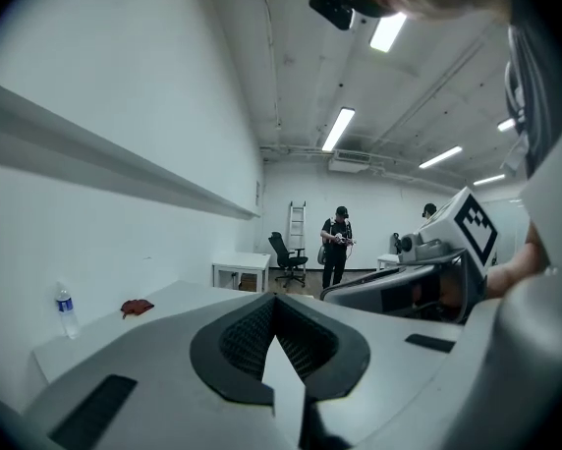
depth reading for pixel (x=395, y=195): 13.4 ft
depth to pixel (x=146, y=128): 1.3 ft
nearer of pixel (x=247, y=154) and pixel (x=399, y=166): pixel (x=247, y=154)
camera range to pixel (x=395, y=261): 6.7 ft
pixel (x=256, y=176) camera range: 9.8 ft
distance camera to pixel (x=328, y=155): 11.7 ft
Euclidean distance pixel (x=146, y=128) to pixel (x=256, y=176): 8.8 ft
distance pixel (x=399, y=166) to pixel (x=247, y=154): 15.0 ft
